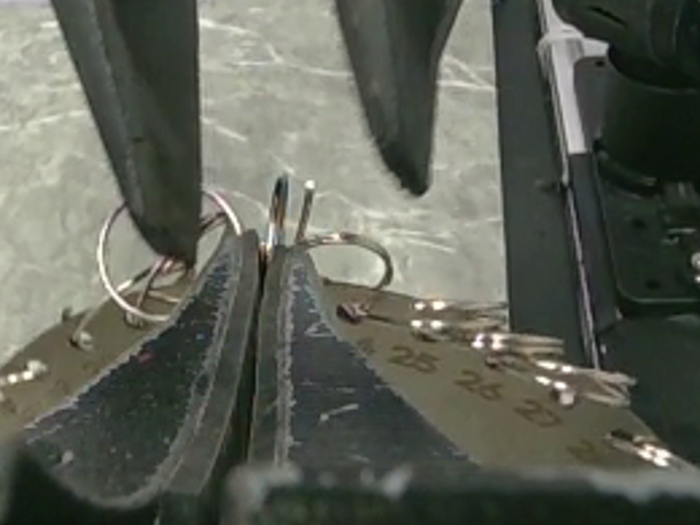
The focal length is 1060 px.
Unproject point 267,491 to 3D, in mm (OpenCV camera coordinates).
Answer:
(-3, 7, 34)

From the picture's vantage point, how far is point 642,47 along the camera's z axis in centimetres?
43.3

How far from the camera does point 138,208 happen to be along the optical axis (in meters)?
0.14

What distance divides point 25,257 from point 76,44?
0.40m

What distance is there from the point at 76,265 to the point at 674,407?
281mm

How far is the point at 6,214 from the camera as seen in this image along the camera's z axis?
1.806 ft

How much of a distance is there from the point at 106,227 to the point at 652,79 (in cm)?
26.8

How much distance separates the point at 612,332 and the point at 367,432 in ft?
1.23

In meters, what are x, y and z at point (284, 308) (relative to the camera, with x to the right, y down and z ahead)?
(-0.007, 0.005, 0.118)

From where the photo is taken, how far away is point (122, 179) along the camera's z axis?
0.14 metres

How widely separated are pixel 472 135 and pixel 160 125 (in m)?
0.43

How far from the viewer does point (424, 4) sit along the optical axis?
0.16m

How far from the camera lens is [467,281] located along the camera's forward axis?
48.0 cm

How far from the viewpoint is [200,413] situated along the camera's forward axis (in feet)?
0.29

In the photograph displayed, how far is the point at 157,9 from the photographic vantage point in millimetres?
158

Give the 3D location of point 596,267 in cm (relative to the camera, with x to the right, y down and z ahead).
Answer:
(10.8, 0.1, 47.0)

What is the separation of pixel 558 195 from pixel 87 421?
45.7 centimetres

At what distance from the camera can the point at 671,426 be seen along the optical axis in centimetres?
40.7
